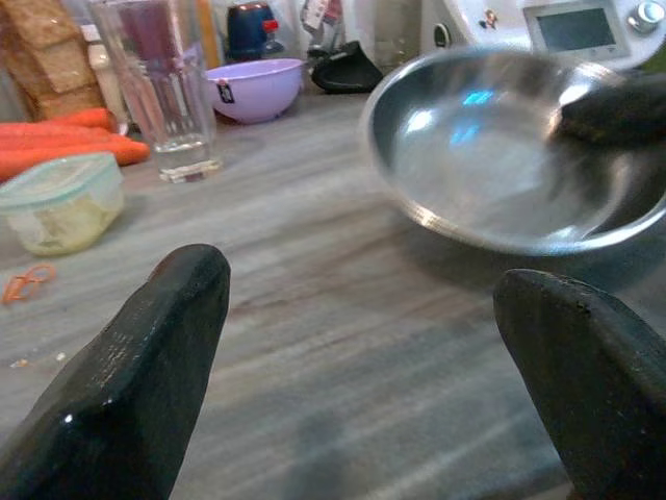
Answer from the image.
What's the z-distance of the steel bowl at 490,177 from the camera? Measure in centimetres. around 25.1 cm
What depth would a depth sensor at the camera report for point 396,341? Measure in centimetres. around 18.5 cm
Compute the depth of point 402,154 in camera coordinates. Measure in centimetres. around 25.7 cm
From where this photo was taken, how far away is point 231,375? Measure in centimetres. around 17.8 cm
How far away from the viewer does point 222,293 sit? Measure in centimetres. around 9.7 cm
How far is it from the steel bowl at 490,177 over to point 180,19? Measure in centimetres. around 26.9 cm
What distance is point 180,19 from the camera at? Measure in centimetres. around 33.3 cm
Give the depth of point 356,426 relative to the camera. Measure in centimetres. around 15.1 cm
